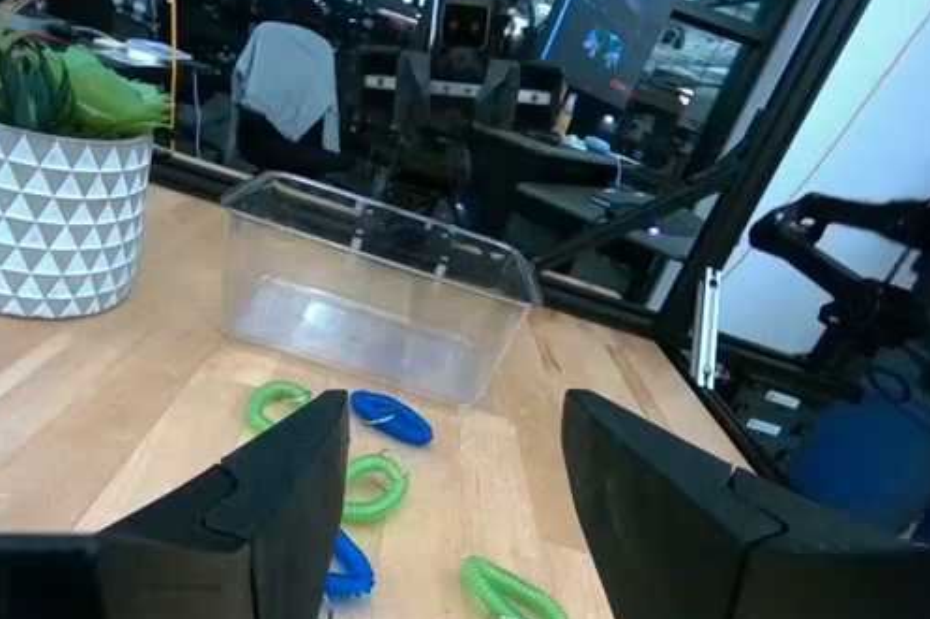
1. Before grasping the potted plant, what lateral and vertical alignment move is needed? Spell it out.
left by two hundred thirty millimetres; up by forty millimetres
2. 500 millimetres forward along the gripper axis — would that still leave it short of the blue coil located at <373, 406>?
no
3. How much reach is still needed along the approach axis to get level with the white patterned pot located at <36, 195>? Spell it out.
two hundred seventy-one millimetres
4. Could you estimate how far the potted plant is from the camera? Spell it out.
three hundred sixty millimetres
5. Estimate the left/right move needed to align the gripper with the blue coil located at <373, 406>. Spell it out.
left by thirty-four millimetres
